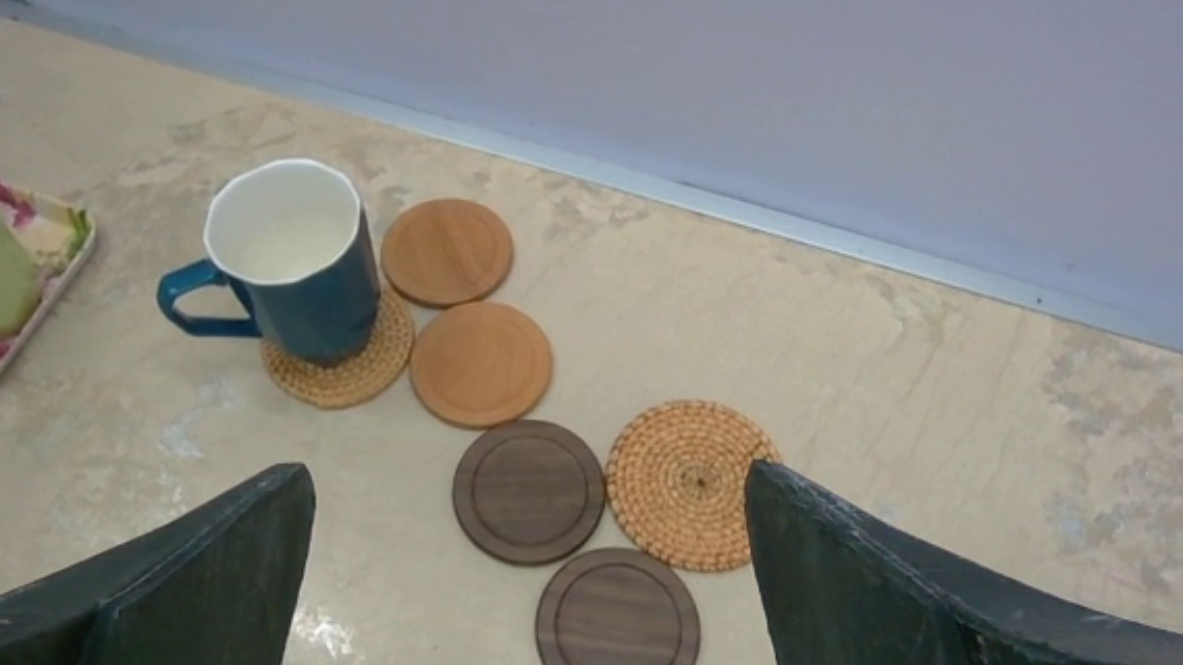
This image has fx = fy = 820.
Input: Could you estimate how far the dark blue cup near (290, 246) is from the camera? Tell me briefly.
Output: Roughly 46.8 centimetres.
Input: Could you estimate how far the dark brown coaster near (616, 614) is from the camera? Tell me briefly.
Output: Roughly 45.3 centimetres.
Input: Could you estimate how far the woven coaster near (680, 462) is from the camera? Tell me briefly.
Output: Roughly 49.4 centimetres.
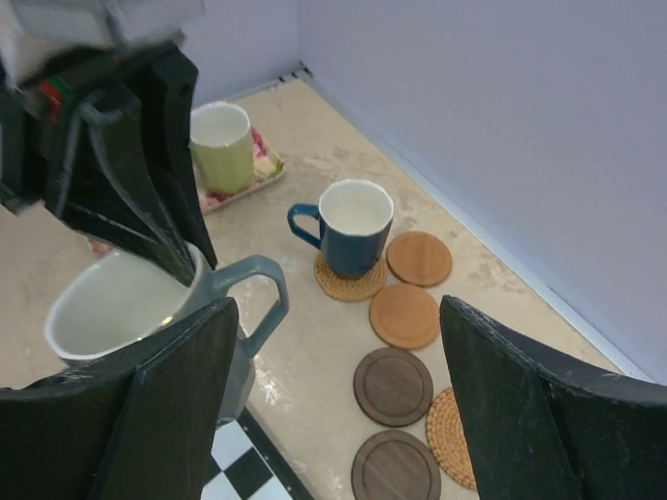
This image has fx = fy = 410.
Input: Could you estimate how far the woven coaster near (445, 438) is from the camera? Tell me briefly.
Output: Roughly 43.5 centimetres.
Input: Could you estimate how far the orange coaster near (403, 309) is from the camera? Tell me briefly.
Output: Roughly 51.6 centimetres.
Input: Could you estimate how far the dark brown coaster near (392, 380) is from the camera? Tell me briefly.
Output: Roughly 46.5 centimetres.
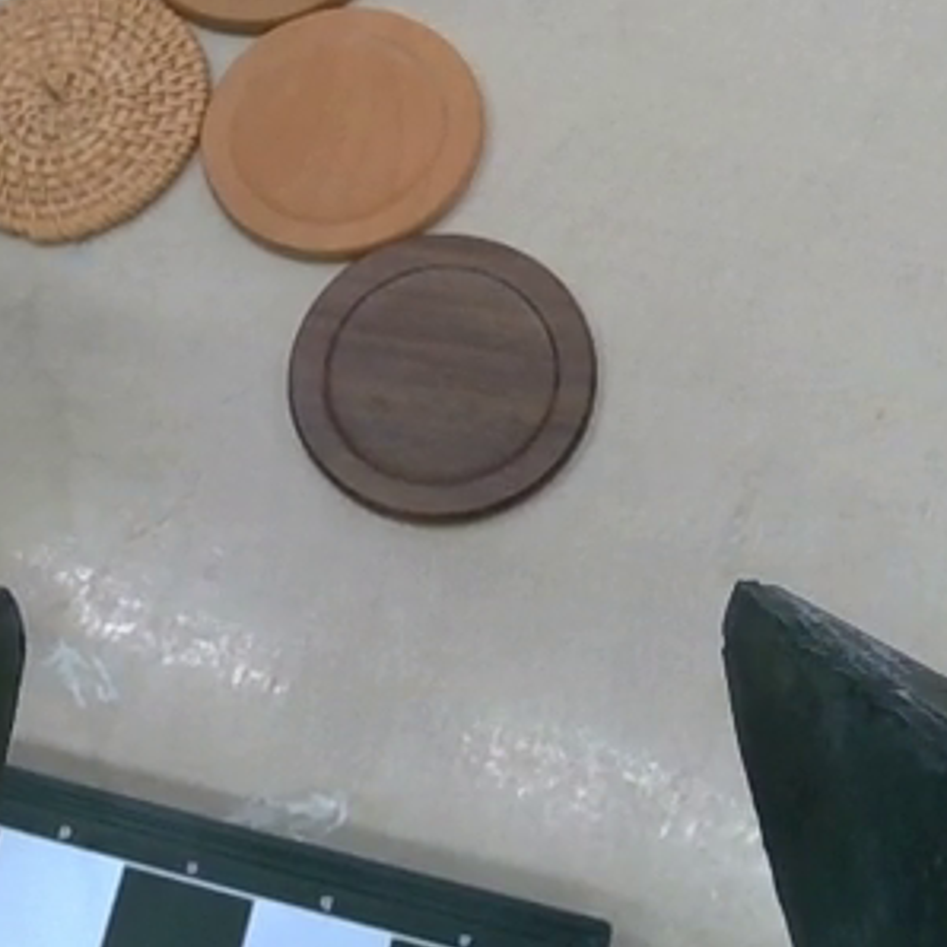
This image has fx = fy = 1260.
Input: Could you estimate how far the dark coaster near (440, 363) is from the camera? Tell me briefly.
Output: Roughly 36.8 centimetres.
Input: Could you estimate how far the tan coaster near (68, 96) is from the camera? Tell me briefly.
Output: Roughly 41.6 centimetres.
